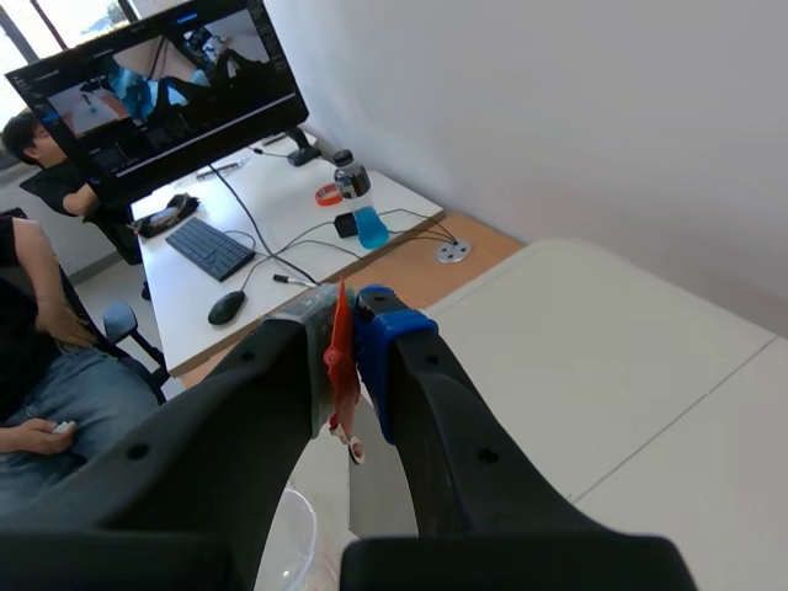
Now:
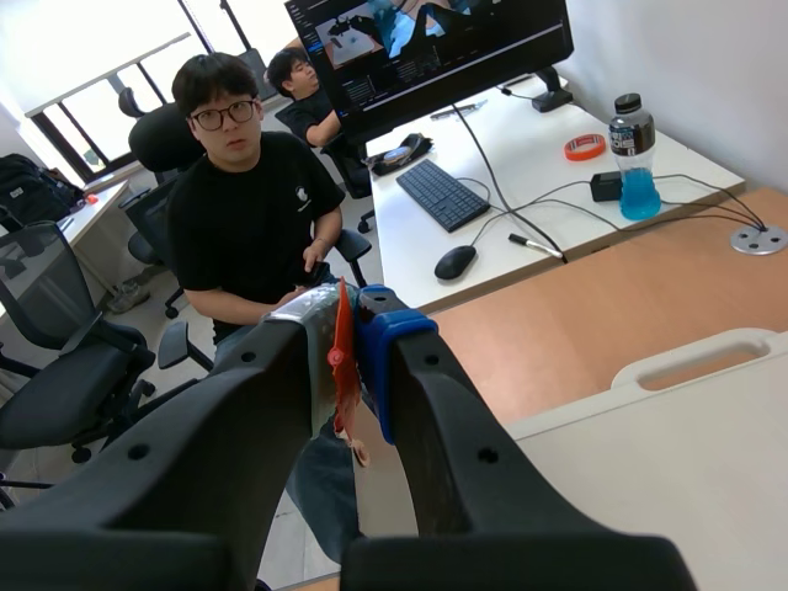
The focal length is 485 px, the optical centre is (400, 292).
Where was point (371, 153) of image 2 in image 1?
[137, 217]
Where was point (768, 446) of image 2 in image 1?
hidden
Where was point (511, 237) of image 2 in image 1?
[275, 277]
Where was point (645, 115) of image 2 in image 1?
[357, 166]
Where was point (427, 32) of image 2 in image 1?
[171, 102]
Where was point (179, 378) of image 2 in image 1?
out of view
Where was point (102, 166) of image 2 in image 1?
out of view
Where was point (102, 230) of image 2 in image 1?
out of view
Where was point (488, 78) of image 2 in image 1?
[238, 140]
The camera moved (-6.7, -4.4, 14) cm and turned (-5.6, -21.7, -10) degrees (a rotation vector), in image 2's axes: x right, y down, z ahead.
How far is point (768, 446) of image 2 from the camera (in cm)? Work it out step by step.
Match in image 1: hidden, so can't triangulate
Depth ≈ 33.0 cm
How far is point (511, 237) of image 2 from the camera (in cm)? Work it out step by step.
Match in image 1: (275, 277)
Lens distortion: small
Corrected for the turn = (275, 277) rotated by (5.6, 21.7, 10) degrees = (469, 225)
Shift in x = 469 - 511 = -42 px
Pixels from centre = 469 - 400 = 69 px
Depth = (focal length × move right - pixels from centre × move ahead) / shift = (485 × (-6.7) - 69 × 14) / (-42) = (-3249.5 - 966) / (-42) = -4215.5 / (-42) = 100.4 cm
